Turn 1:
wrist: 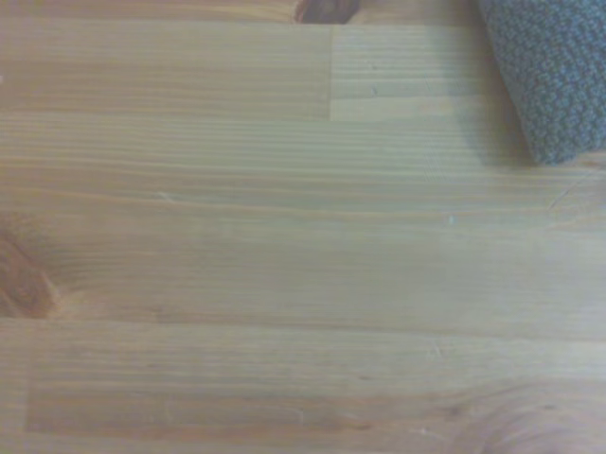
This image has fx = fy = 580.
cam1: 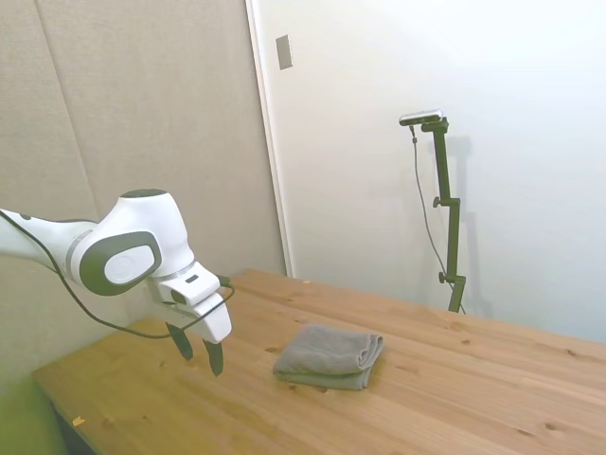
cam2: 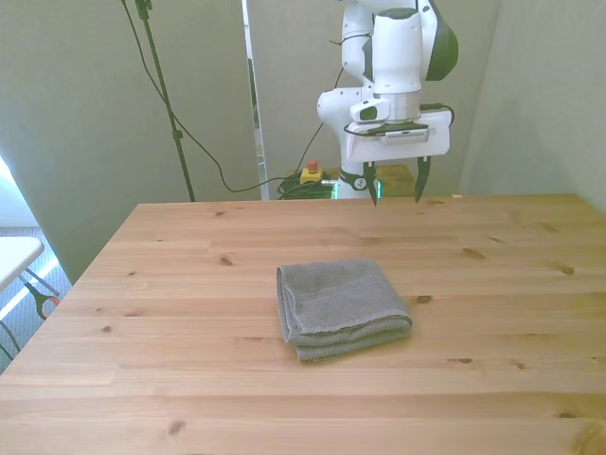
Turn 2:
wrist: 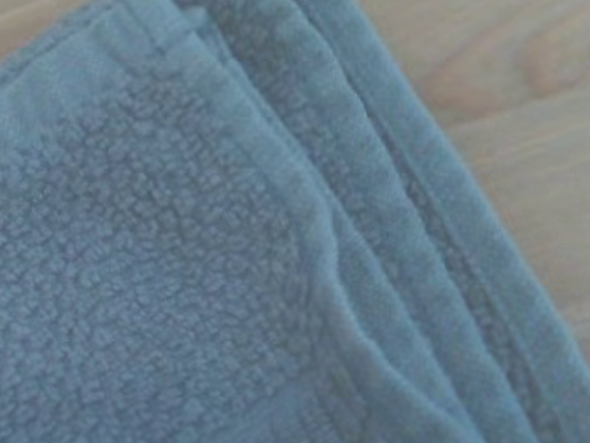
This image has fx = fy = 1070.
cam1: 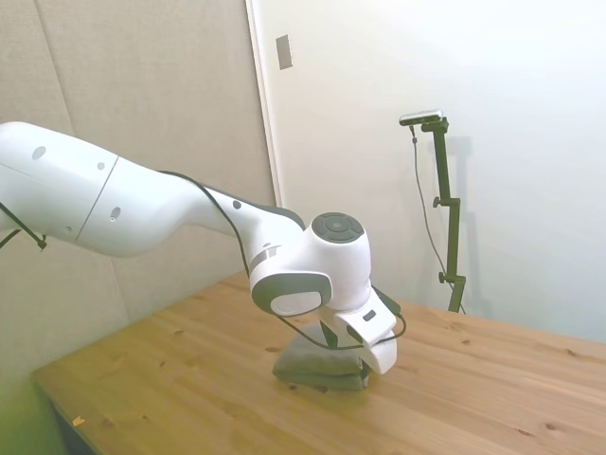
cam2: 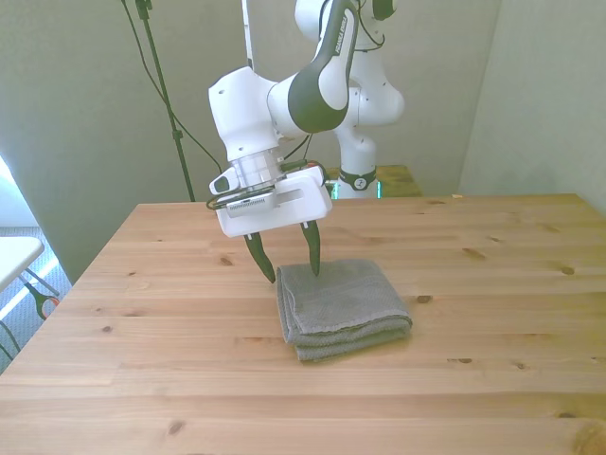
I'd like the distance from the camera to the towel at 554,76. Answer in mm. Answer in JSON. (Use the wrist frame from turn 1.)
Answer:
{"result_mm": 231}
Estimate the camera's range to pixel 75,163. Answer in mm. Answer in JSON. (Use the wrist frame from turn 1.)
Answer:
{"result_mm": 259}
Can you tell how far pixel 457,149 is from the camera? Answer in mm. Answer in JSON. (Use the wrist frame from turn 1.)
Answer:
{"result_mm": 251}
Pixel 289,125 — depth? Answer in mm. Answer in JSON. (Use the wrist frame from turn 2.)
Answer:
{"result_mm": 228}
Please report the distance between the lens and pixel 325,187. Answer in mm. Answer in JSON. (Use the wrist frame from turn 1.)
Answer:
{"result_mm": 251}
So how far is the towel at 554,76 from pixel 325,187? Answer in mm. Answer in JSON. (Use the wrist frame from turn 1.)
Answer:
{"result_mm": 100}
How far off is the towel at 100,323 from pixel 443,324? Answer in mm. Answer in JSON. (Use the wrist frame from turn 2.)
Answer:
{"result_mm": 71}
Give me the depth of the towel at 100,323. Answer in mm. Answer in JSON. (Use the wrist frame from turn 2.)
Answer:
{"result_mm": 228}
